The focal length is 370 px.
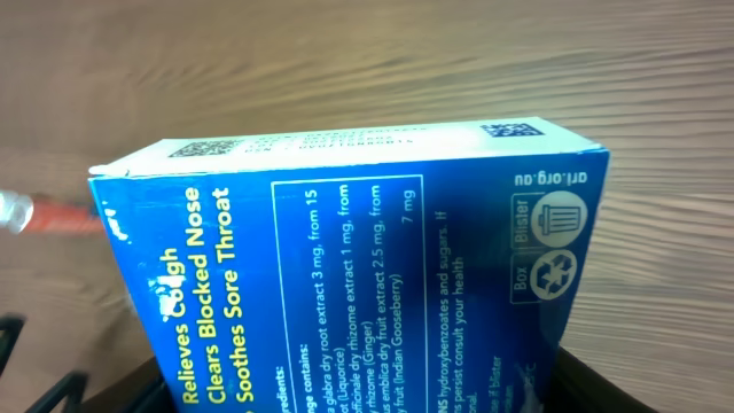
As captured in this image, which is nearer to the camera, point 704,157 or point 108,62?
point 704,157

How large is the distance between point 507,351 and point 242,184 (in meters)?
0.055

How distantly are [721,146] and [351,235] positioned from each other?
0.362 metres

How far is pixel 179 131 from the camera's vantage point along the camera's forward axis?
17.76 inches

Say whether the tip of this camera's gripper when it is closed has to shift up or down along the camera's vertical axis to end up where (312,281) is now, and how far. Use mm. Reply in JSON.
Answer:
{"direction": "up", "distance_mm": 22}

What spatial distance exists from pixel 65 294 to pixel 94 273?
0.182 feet

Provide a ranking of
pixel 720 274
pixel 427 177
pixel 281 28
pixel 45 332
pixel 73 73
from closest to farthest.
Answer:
pixel 427 177 → pixel 720 274 → pixel 281 28 → pixel 45 332 → pixel 73 73

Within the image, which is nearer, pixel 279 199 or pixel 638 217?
pixel 279 199

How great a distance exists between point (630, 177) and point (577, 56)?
114 millimetres

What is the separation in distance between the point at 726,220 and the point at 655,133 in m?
0.082

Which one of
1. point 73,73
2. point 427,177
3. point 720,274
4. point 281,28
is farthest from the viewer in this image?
point 73,73

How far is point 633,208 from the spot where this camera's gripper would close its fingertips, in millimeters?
301

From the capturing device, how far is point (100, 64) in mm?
507

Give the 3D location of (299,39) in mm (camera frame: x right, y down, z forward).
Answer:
(-71, -185, 414)

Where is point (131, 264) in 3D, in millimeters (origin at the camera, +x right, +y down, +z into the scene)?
(-40, 10, 64)

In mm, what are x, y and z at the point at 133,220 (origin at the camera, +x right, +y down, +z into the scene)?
(-38, 3, 61)

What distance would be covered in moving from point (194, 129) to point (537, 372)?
460mm

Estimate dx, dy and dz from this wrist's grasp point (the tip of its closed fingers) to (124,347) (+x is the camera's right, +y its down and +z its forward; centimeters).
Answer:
(-28.5, 13.5, 34.5)

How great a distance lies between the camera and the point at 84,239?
47.9cm

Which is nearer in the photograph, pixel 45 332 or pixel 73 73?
pixel 45 332

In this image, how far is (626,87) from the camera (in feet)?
1.017

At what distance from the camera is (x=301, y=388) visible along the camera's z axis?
0.070 meters

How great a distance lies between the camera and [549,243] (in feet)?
0.202

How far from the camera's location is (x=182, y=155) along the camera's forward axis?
0.220ft

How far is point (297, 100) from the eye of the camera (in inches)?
15.98

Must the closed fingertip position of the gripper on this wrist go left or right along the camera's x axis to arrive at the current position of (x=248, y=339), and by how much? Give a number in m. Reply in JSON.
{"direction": "left", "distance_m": 0.021}

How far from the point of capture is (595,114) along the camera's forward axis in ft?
1.034
